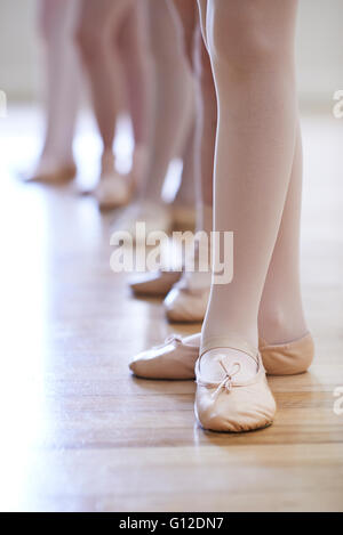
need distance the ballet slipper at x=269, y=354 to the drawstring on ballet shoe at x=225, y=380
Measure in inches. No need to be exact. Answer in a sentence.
Going straight from the ballet slipper at x=269, y=354 to the drawstring on ballet shoe at x=225, y=380 covers 4 inches.
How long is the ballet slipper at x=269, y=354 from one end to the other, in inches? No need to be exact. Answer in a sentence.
The length of the ballet slipper at x=269, y=354 is about 7 inches.
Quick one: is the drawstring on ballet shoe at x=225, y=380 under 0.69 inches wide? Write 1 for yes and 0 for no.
0
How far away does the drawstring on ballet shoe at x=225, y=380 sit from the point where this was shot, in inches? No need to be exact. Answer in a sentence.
The z-distance from the camera to the drawstring on ballet shoe at x=225, y=380 is 43 inches.
